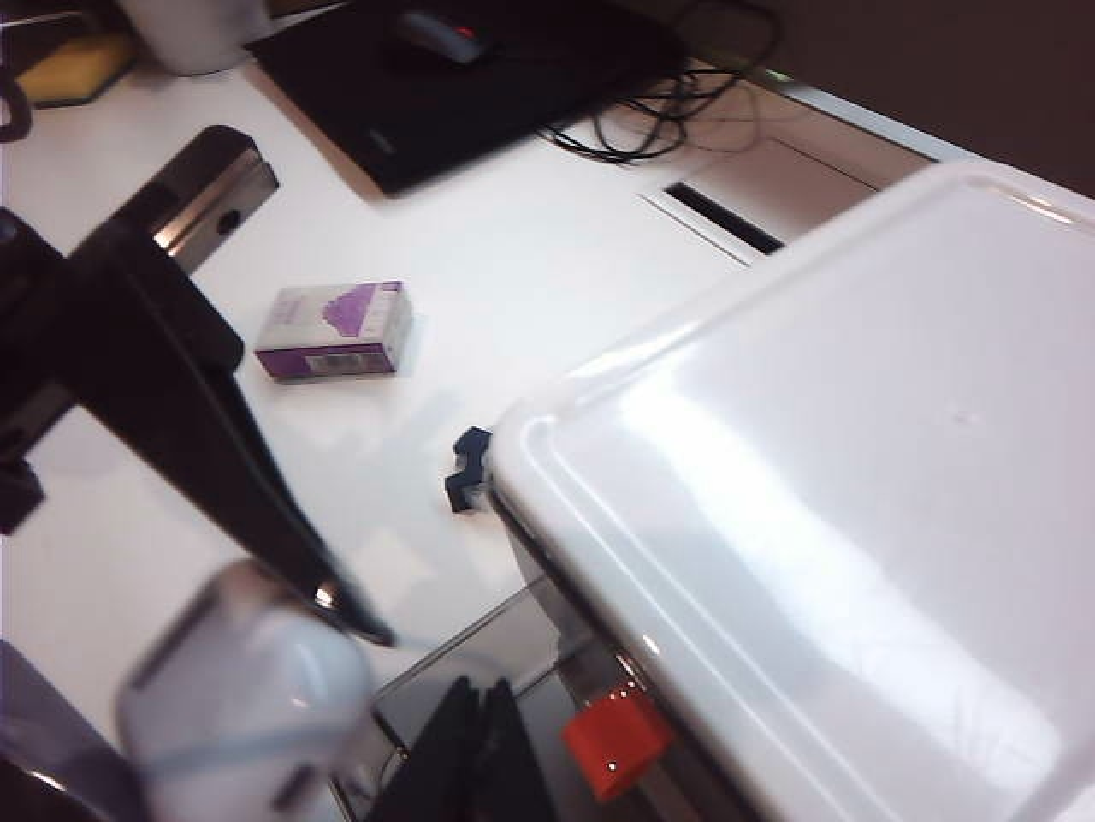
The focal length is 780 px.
Depth comparison of the white-and-purple box and the small black clip at (x=466, y=478): the farther is the white-and-purple box.
The white-and-purple box is approximately 53 millimeters in width.
In real life, the white-and-purple box is about 81 millimeters long.
